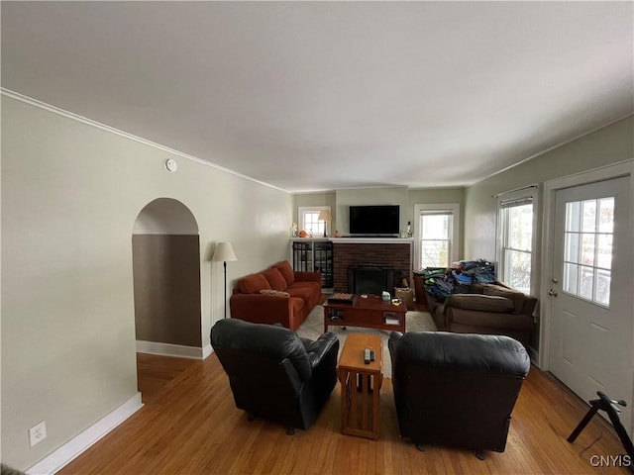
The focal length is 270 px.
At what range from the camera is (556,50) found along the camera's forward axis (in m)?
1.28

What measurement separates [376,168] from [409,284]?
297 centimetres

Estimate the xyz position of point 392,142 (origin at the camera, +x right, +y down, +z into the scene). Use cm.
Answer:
(76, -96, 272)

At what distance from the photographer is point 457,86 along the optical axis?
162cm

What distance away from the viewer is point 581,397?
8.22 feet

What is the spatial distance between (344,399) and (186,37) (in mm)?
2414

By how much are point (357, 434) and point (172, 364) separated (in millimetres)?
2368

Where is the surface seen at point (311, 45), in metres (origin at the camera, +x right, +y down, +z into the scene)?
(-0.02, -0.88, 1.23)

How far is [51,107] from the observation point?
1.82m

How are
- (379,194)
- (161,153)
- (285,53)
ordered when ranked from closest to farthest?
(285,53)
(161,153)
(379,194)

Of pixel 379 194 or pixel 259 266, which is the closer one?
pixel 259 266

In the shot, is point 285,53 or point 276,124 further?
point 276,124

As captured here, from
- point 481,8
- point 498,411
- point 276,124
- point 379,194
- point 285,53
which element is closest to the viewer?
point 481,8

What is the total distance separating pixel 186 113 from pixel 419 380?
2451 millimetres

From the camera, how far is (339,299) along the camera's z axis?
158 inches

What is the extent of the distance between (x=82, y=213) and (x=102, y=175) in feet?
1.16

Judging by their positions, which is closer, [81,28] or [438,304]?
[81,28]

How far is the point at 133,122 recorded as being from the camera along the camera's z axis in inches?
83.7

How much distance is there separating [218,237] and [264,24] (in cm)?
297

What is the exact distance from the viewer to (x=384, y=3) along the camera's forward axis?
100 centimetres

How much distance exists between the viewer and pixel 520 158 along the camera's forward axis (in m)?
3.42

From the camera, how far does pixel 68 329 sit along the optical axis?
6.38 feet

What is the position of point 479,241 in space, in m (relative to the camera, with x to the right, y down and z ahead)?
(3.04, 0.08, 5.05)
